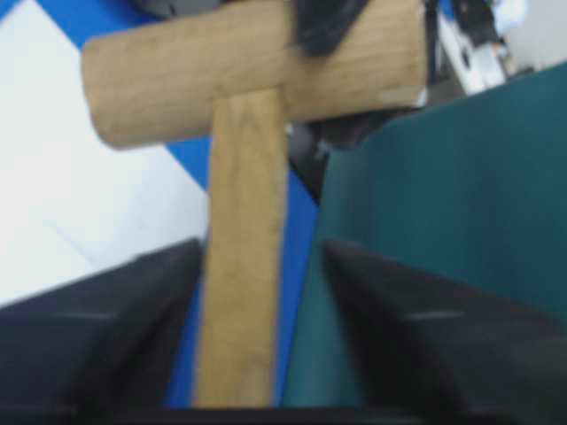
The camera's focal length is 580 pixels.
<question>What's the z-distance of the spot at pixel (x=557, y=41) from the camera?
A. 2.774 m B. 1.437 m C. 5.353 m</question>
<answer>B</answer>
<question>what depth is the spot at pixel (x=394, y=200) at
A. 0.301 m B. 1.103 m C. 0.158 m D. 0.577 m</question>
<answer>D</answer>
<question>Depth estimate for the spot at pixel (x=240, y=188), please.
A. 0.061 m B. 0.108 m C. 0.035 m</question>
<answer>B</answer>
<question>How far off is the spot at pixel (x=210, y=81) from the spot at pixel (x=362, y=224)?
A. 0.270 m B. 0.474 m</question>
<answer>B</answer>
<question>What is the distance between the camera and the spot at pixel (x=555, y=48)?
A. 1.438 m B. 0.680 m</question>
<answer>A</answer>
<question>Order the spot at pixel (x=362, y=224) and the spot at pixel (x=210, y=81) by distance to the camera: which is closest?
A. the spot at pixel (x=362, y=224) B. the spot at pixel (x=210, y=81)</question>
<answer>B</answer>
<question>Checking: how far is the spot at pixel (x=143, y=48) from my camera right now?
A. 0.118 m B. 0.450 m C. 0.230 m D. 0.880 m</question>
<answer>A</answer>
